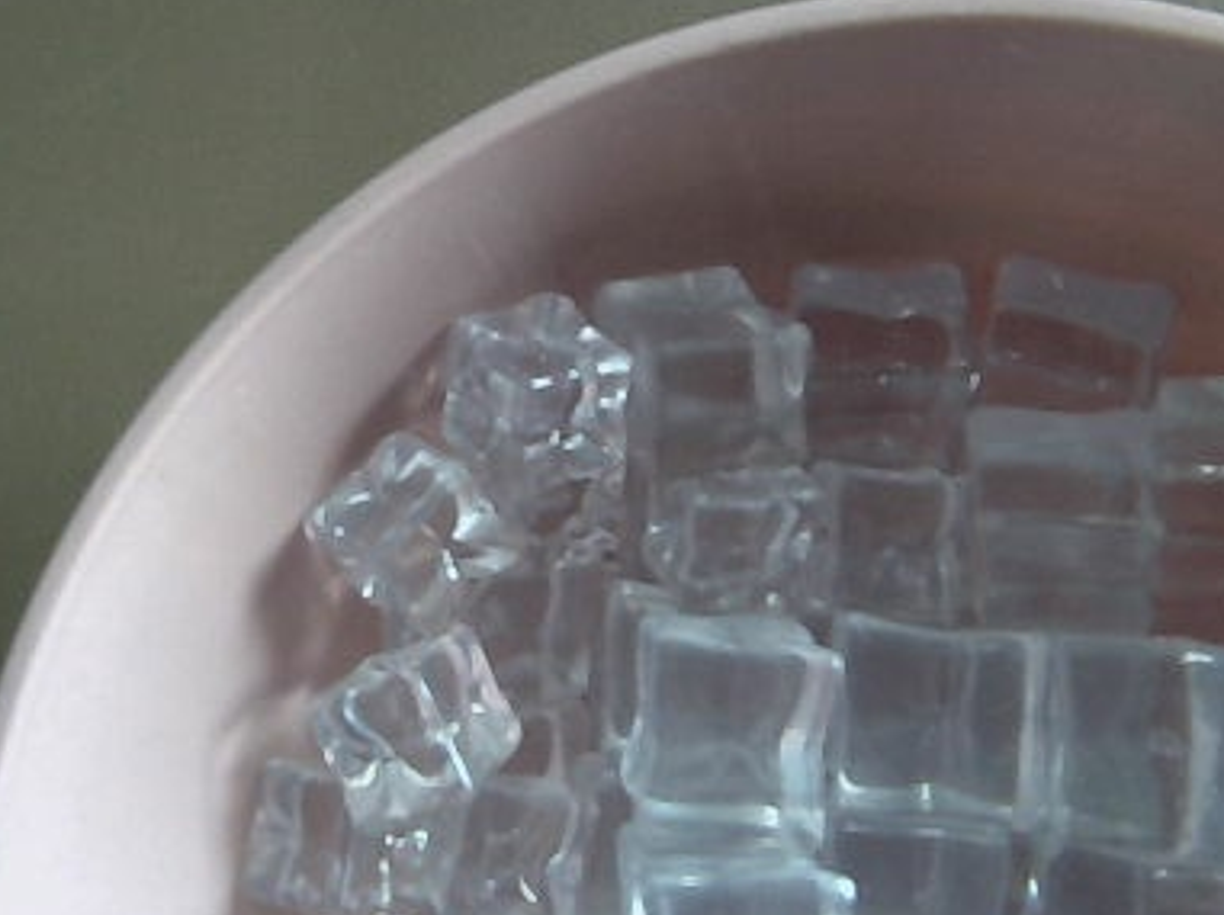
From this photo, how wide is the ice @ (x=419, y=720), in centimetres?
2.4 cm or so.

